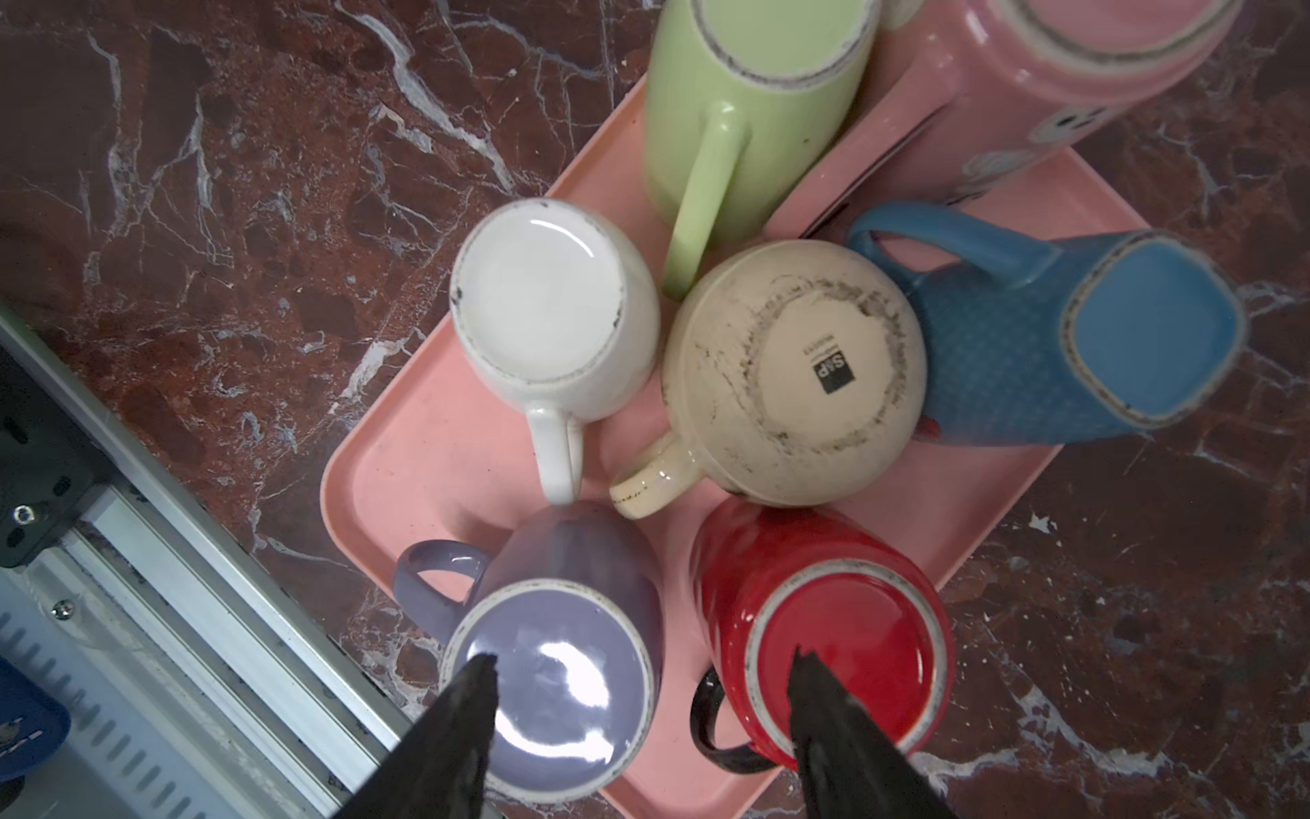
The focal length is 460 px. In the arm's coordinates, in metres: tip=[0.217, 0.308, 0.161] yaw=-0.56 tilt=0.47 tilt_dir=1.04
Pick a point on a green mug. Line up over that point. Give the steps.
Green mug: at (757, 66)
Where the gripper would land: (637, 515)
Error right in the picture ≈ 0.036 m
Error up in the picture ≈ 0.145 m
Picture right, in the arm's axes = (cos(yaw), sin(yaw)) = (cos(-0.56), sin(-0.56)) = (0.847, -0.531)
Picture up, in the arm's axes = (-sin(yaw), cos(yaw)) = (0.531, 0.847)
Move = error right · picture right + error up · picture up = 0.036 · (0.847, -0.531) + 0.145 · (0.531, 0.847) = (0.107, 0.104) m
Goal = tip + move = (0.217, 0.308) + (0.107, 0.104) = (0.324, 0.412) m
Distance to move = √(0.107² + 0.104²) = 0.149 m
Already lined up (within 0.02 m)? 0.149 ≥ 0.02, so no
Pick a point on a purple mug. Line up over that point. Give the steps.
Purple mug: at (561, 609)
Where the gripper would land: (637, 515)
Error right in the picture ≈ -0.025 m
Error up in the picture ≈ -0.012 m
Picture right, in the arm's axes = (cos(yaw), sin(yaw)) = (cos(-0.56), sin(-0.56)) = (0.847, -0.531)
Picture up, in the arm's axes = (-sin(yaw), cos(yaw)) = (0.531, 0.847)
Move = error right · picture right + error up · picture up = -0.025 · (0.847, -0.531) + (-0.012) · (0.531, 0.847) = (-0.028, 0.003) m
Goal = tip + move = (0.217, 0.308) + (-0.028, 0.003) = (0.189, 0.311) m
Distance to move = √((-0.028)² + 0.003²) = 0.028 m
Already lined up (within 0.02 m)? 0.028 ≥ 0.02, so no
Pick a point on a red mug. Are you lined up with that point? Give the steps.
Red mug: at (798, 581)
Where the gripper would land: (637, 515)
Error right in the picture ≈ 0.056 m
Error up in the picture ≈ -0.004 m
Picture right, in the arm's axes = (cos(yaw), sin(yaw)) = (cos(-0.56), sin(-0.56)) = (0.847, -0.531)
Picture up, in the arm's axes = (-sin(yaw), cos(yaw)) = (0.531, 0.847)
Move = error right · picture right + error up · picture up = 0.056 · (0.847, -0.531) + (-0.004) · (0.531, 0.847) = (0.045, -0.033) m
Goal = tip + move = (0.217, 0.308) + (0.045, -0.033) = (0.262, 0.275) m
Distance to move = √(0.045² + (-0.033)²) = 0.056 m
Lined up (within 0.02 m)? 0.056 ≥ 0.02, so no
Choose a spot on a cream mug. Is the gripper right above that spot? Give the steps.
Cream mug: at (793, 373)
Where the gripper would land: (637, 515)
Error right in the picture ≈ 0.052 m
Error up in the picture ≈ 0.061 m
Picture right, in the arm's axes = (cos(yaw), sin(yaw)) = (cos(-0.56), sin(-0.56)) = (0.847, -0.531)
Picture up, in the arm's axes = (-sin(yaw), cos(yaw)) = (0.531, 0.847)
Move = error right · picture right + error up · picture up = 0.052 · (0.847, -0.531) + 0.061 · (0.531, 0.847) = (0.076, 0.024) m
Goal = tip + move = (0.217, 0.308) + (0.076, 0.024) = (0.293, 0.332) m
Distance to move = √(0.076² + 0.024²) = 0.080 m
Lined up (within 0.02 m)? 0.080 ≥ 0.02, so no
